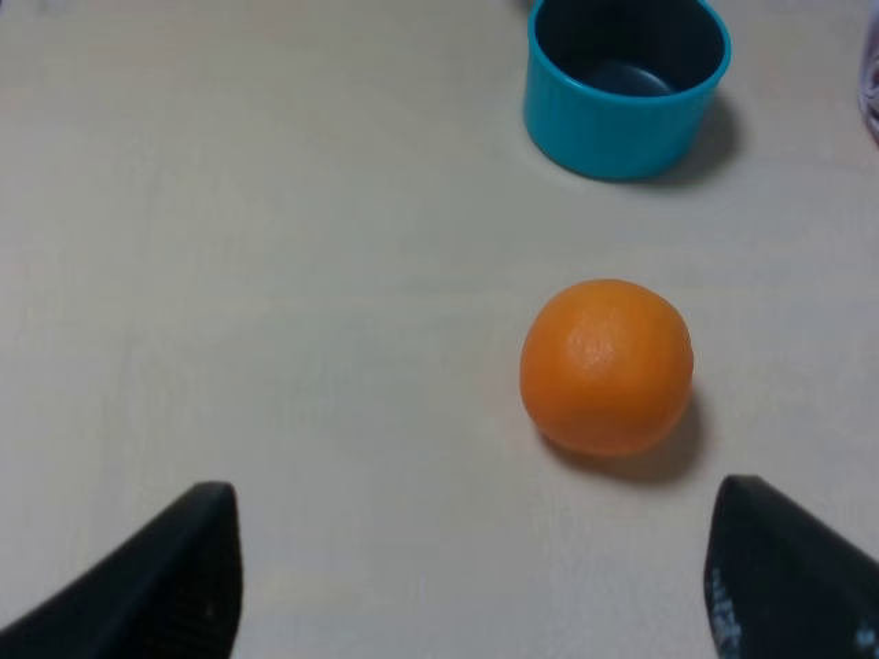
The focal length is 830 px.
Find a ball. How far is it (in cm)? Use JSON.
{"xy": [604, 365], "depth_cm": 34.4}
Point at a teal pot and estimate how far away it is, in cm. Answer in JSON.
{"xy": [628, 83], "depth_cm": 50.3}
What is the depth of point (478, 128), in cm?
50.7
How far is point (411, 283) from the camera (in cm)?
44.3
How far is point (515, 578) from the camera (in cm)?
35.5
